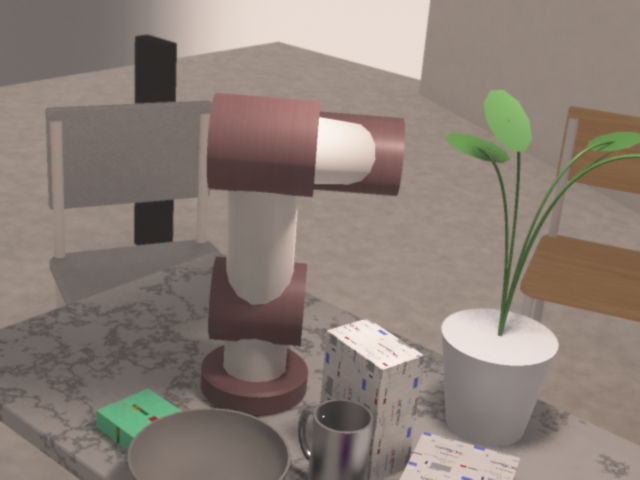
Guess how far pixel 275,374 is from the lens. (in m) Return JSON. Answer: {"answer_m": 1.30}
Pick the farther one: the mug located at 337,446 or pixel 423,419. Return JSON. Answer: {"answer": "pixel 423,419"}
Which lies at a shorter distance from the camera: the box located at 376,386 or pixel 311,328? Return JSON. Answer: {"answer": "box located at 376,386"}
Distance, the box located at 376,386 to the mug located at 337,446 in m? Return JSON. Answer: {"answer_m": 0.08}
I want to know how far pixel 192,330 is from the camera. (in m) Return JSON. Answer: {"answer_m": 1.48}
